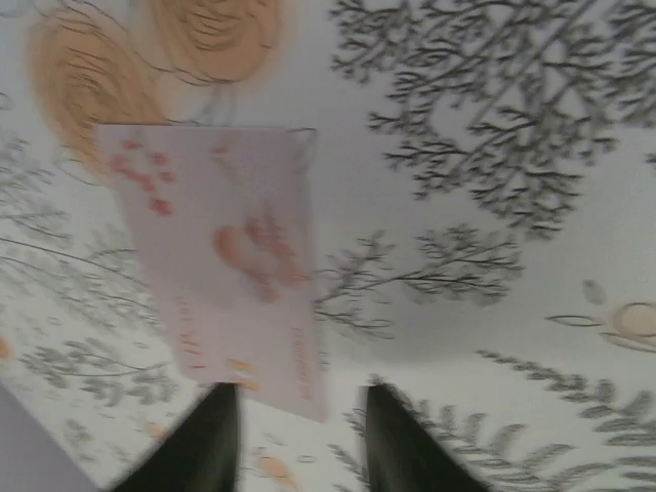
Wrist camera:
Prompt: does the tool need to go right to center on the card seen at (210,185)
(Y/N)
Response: N

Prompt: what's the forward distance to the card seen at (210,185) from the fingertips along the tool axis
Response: about 2 centimetres

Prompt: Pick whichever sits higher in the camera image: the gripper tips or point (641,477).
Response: the gripper tips

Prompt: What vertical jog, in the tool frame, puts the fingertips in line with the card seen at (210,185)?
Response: up 4 centimetres

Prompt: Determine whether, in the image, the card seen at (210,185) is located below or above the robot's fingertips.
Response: above

